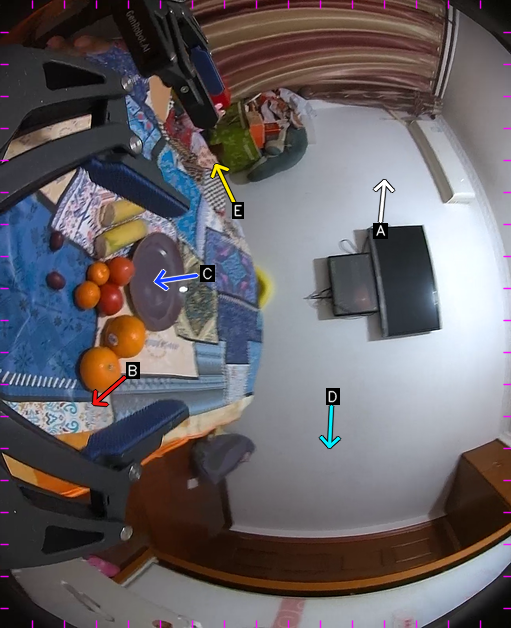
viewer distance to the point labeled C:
1.5 feet.
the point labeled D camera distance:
4.8 feet.
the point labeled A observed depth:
4.9 feet.
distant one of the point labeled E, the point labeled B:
The point labeled E.
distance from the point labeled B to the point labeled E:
4.1 feet.
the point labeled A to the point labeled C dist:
6.0 feet.
